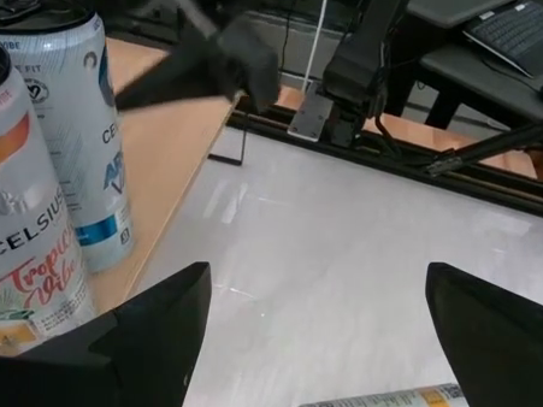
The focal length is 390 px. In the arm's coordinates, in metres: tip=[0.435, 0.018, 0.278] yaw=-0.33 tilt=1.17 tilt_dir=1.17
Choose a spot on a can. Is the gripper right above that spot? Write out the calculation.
Can: pixel (43, 24)
Going straight down, the gripper lands: below the picture
Offset right in the picture ≈ -0.108 m
Offset up in the picture ≈ 0.090 m
Picture right, in the arm's axes = (cos(yaw), sin(yaw)) = (cos(-0.33), sin(-0.33)) = (0.946, -0.324)
Picture up, in the arm's axes = (-sin(yaw), cos(yaw)) = (0.324, 0.946)
Move = offset right * picture right + offset up * picture up = -0.108 * (0.946, -0.324) + 0.090 * (0.324, 0.946) = (-0.073, 0.120) m
Target = tip + move = (0.435, 0.018) + (-0.073, 0.120) = (0.362, 0.138) m
Distance to move = sqrt((-0.073)^2 + 0.120^2) = 0.140 m
Lined up (within 0.02 m)? 0.140 >= 0.02, so no
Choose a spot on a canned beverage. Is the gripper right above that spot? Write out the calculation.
Canned beverage: pixel (435, 403)
Going straight down, the gripper lands: below the picture
Offset right in the picture ≈ 0.154 m
Offset up in the picture ≈ 0.053 m
Picture right, in the arm's axes = (cos(yaw), sin(yaw)) = (cos(-0.33), sin(-0.33)) = (0.946, -0.324)
Picture up, in the arm's axes = (-sin(yaw), cos(yaw)) = (0.324, 0.946)
Move = offset right * picture right + offset up * picture up = 0.154 * (0.946, -0.324) + 0.053 * (0.324, 0.946) = (0.163, 0.000) m
Target = tip + move = (0.435, 0.018) + (0.163, 0.000) = (0.598, 0.018) m
Distance to move = sqrt(0.163^2 + 0.000^2) = 0.163 m
Lined up (within 0.02 m)? 0.163 >= 0.02, so no
